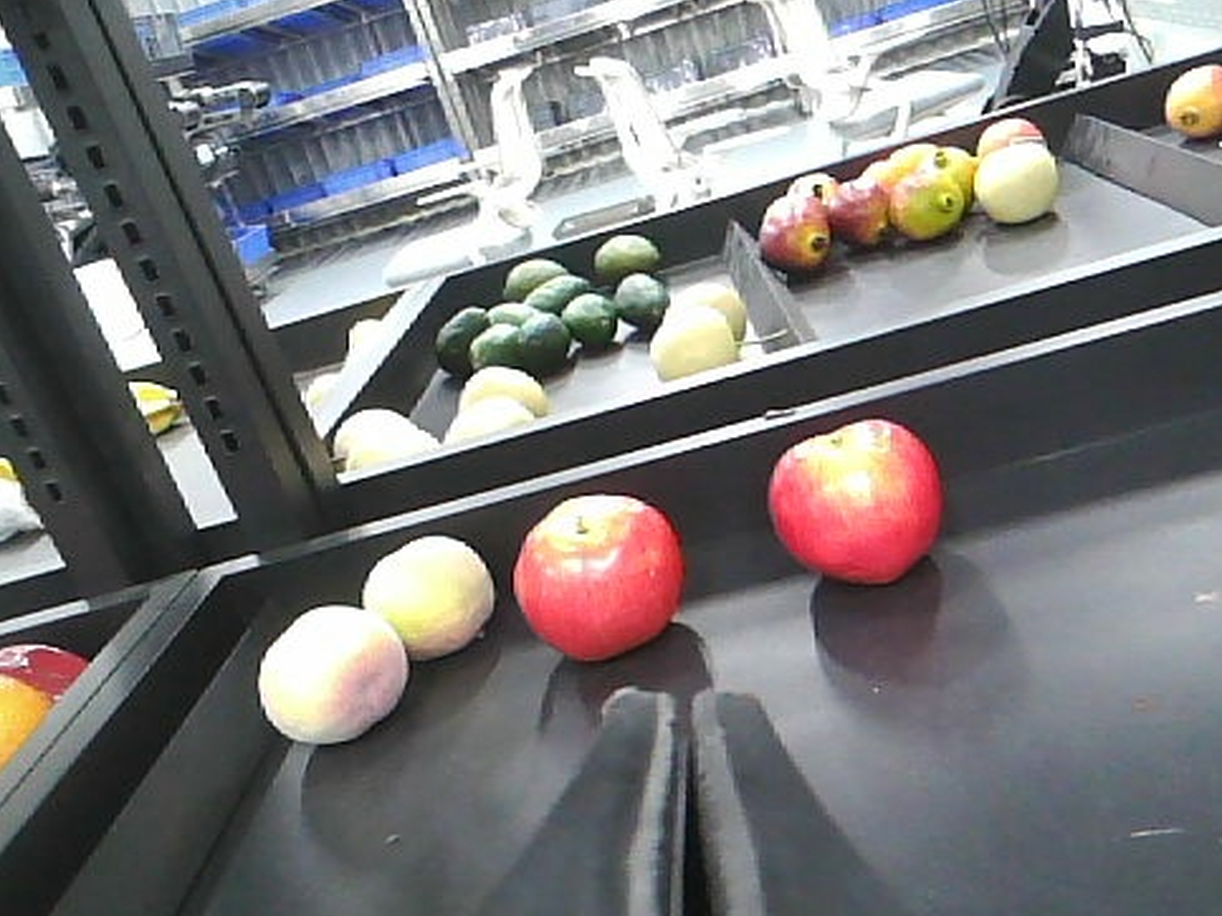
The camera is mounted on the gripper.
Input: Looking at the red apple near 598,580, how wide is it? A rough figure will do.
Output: Approximately 0.10 metres.
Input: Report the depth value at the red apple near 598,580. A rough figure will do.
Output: Approximately 0.69 metres.
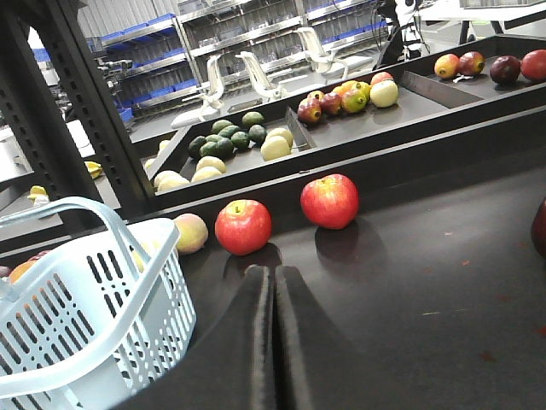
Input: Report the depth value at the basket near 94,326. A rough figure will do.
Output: Approximately 0.61 metres.
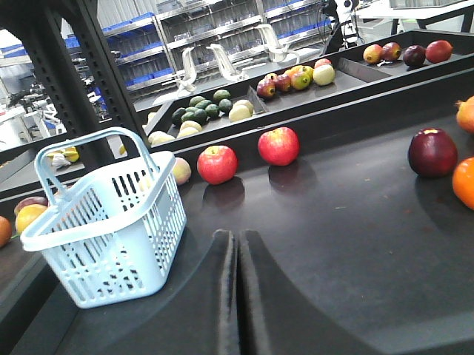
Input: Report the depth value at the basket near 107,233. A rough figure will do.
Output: Approximately 0.50 metres.
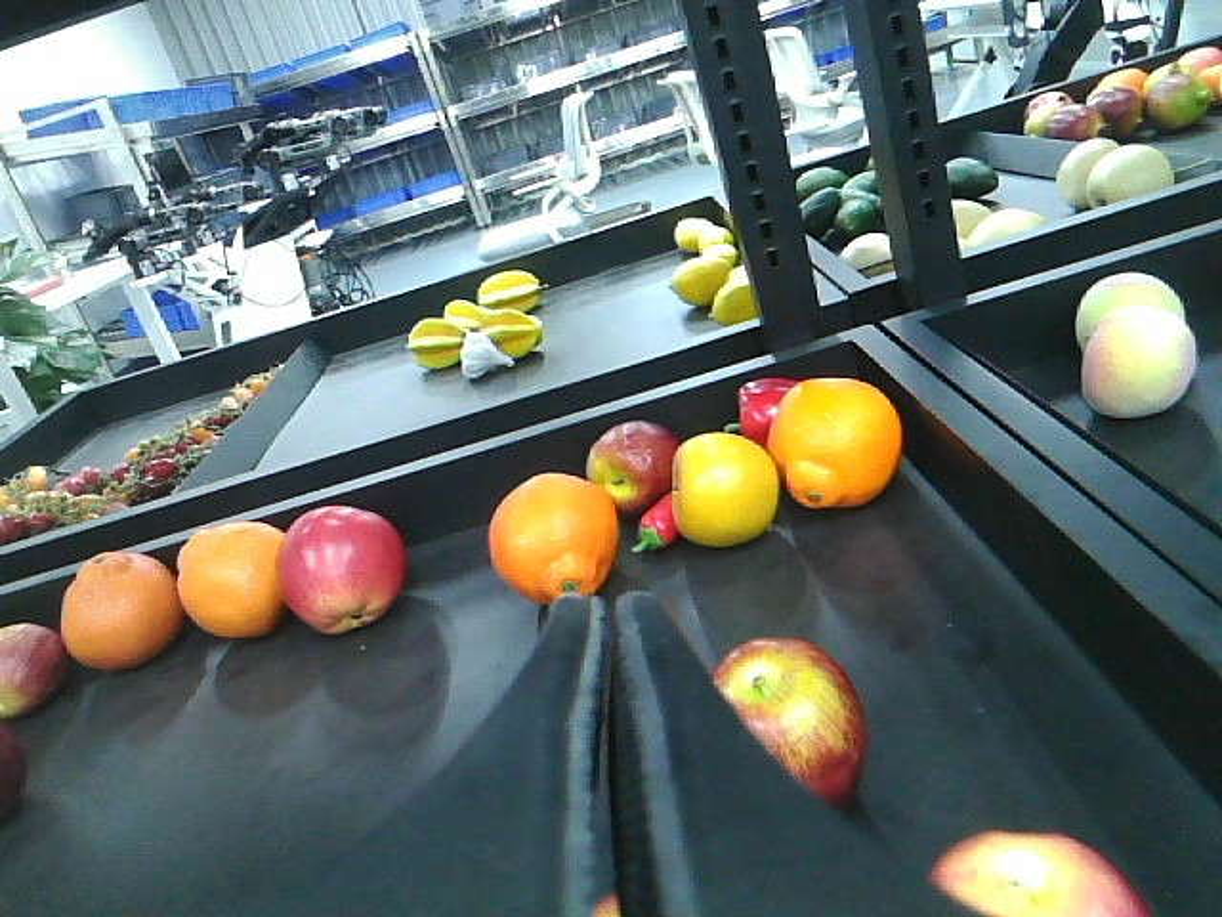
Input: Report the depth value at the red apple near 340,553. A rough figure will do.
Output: Approximately 0.71 metres.
